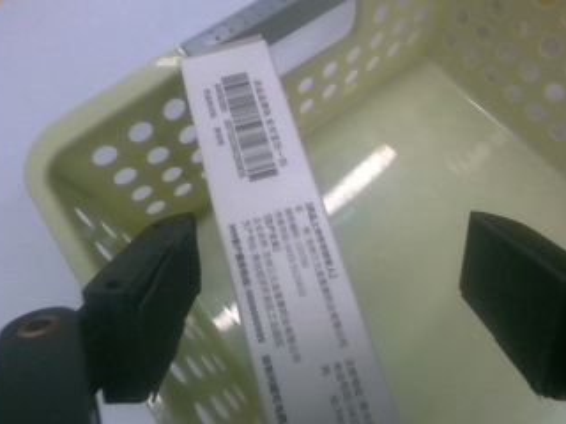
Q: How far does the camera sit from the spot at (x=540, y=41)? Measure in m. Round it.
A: ~0.17 metres.
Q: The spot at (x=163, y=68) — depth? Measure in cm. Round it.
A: ~14 centimetres.
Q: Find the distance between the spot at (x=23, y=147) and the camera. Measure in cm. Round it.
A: ~23 centimetres.
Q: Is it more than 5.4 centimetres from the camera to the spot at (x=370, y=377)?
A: Yes.
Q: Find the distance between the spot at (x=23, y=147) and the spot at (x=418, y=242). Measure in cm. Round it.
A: ~23 centimetres.
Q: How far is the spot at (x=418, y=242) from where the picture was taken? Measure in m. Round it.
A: ~0.19 metres.
